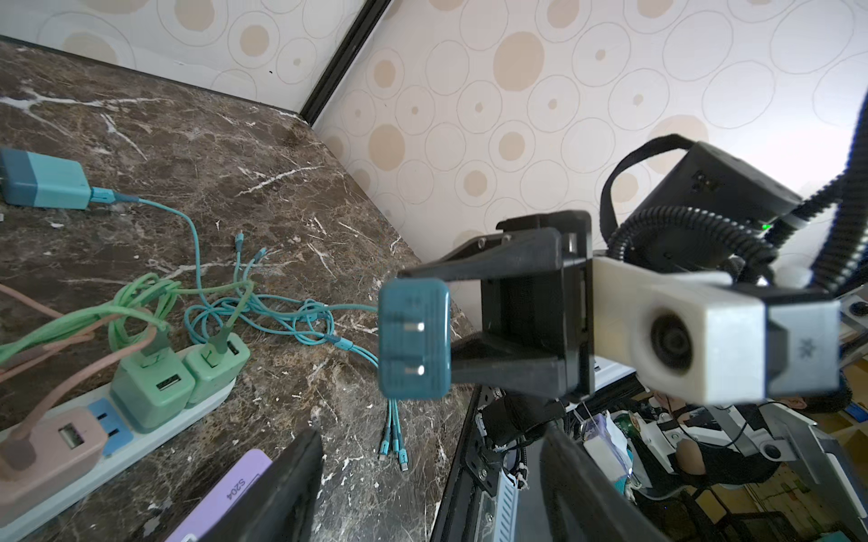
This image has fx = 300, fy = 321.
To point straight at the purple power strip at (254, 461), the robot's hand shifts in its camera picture down.
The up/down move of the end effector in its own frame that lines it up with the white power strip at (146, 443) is 0.11 m down.
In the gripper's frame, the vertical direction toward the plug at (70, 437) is down.
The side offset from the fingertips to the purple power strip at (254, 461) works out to 0.14 m to the left.
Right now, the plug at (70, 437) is 0.20 m from the gripper tips.
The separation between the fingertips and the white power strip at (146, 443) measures 0.23 m.
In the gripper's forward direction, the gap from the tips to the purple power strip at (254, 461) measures 0.09 m.
